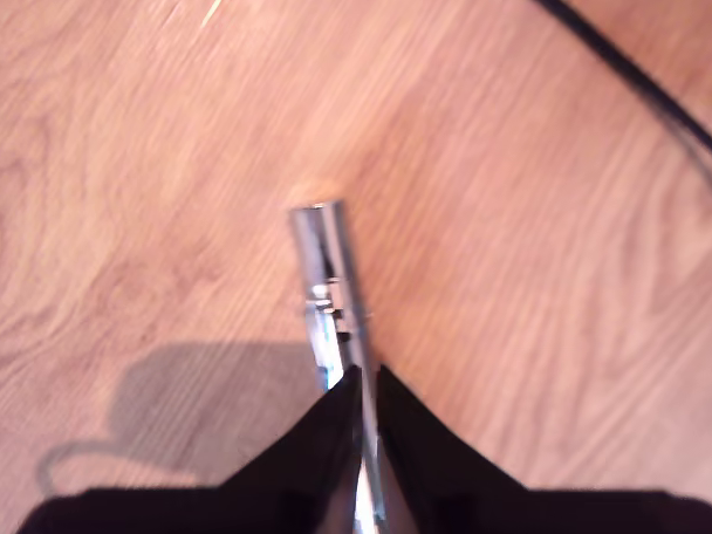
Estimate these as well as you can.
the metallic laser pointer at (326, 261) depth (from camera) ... 16 cm
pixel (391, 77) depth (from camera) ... 16 cm
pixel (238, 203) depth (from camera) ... 15 cm
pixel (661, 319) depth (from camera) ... 19 cm
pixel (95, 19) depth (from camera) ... 14 cm
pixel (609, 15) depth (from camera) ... 17 cm
